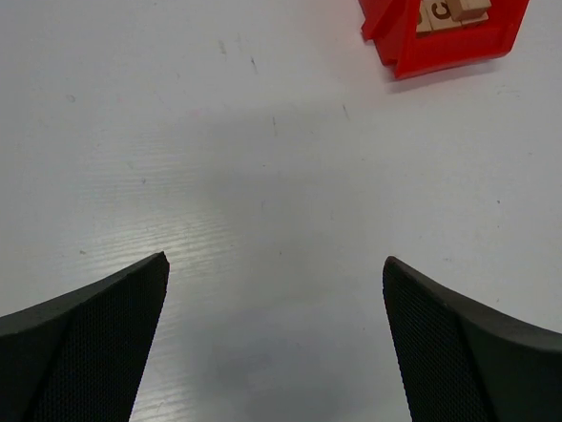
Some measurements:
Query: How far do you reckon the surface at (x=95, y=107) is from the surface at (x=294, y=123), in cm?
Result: 15.3
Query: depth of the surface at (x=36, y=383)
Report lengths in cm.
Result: 7.3
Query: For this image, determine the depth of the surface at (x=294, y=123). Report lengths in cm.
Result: 30.9
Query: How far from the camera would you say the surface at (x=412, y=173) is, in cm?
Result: 32.1
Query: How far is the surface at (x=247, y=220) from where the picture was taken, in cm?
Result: 28.6
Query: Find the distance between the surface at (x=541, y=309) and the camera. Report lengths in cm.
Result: 31.9
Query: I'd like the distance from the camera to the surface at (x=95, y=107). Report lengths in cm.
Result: 28.3
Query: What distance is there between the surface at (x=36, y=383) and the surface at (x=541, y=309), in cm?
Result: 37.4
